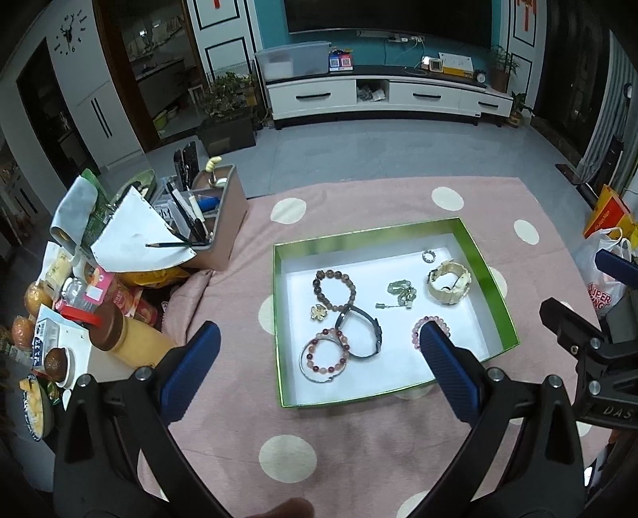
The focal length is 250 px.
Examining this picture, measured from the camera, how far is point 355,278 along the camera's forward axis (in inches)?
14.15

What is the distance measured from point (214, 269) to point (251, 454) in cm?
29.7

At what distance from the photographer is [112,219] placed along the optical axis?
329 mm

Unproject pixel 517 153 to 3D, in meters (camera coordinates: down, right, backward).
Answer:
(-0.785, 1.569, -1.335)

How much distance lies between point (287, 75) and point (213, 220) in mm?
1457

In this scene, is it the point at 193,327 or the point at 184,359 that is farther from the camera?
the point at 193,327

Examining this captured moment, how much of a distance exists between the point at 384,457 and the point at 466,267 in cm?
28.5

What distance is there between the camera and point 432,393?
0.25m

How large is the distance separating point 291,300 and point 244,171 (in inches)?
48.03

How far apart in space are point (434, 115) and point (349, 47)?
0.85 m

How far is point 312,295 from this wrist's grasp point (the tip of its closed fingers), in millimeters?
222

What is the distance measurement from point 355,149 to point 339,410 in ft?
4.59

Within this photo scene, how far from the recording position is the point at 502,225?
393 mm

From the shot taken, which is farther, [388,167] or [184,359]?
[388,167]

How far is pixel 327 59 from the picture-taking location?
48.65 inches

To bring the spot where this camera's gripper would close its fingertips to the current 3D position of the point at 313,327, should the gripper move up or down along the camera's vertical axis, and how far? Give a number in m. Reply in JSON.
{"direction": "down", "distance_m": 0.067}

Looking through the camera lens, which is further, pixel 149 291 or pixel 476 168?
pixel 476 168

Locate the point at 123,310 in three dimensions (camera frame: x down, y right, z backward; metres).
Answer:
(0.087, -0.296, -0.277)

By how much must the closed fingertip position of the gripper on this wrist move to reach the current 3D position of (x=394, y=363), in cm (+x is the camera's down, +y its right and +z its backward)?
(10.6, 9.6, -14.9)

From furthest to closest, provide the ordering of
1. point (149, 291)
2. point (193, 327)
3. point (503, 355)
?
point (149, 291)
point (193, 327)
point (503, 355)

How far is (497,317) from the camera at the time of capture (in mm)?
244

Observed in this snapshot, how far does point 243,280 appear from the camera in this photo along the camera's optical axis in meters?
0.38

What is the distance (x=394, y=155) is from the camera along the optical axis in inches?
51.56

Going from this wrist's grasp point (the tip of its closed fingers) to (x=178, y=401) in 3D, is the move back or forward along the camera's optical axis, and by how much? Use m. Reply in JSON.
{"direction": "back", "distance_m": 0.066}

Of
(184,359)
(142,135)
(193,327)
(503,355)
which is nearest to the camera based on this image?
(184,359)

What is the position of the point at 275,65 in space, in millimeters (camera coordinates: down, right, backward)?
(-1216, -281, -1237)

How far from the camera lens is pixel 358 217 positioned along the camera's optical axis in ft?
1.43
